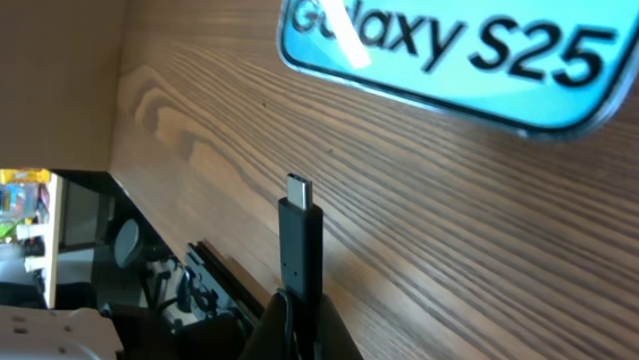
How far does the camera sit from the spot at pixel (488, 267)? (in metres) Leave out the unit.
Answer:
0.228
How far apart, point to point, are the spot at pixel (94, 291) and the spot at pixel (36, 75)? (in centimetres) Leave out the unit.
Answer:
189.4
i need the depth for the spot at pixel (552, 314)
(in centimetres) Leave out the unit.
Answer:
20.6
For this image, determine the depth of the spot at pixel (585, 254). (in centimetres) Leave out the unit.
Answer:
19.5
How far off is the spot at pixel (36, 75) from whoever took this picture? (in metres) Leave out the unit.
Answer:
0.598
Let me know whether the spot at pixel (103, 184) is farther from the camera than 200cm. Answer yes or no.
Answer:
No
